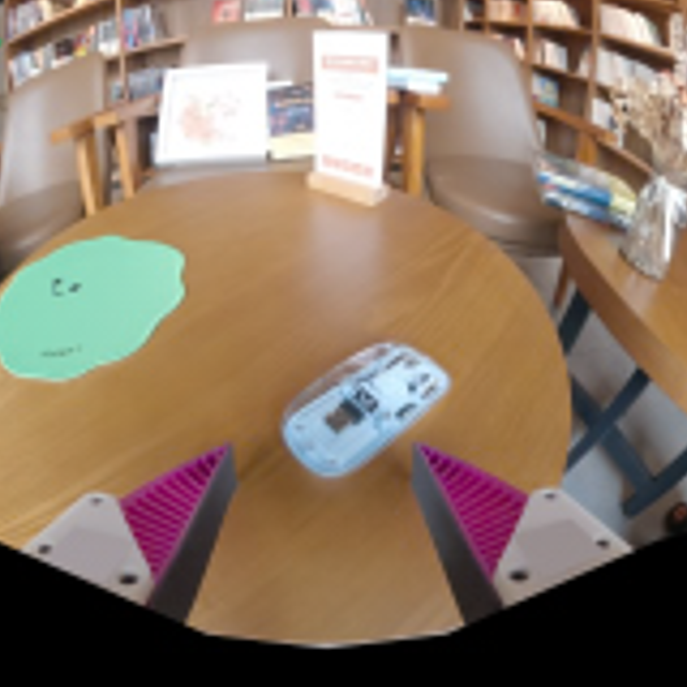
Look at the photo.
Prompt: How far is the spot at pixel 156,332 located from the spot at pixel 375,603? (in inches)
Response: 9.8

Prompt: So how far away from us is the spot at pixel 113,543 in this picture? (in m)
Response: 0.075

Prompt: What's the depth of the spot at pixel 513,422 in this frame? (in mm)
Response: 232

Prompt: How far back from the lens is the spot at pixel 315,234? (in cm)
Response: 39.0

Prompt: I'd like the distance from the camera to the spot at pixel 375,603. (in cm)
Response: 15.4

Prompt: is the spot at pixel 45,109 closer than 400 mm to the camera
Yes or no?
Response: no

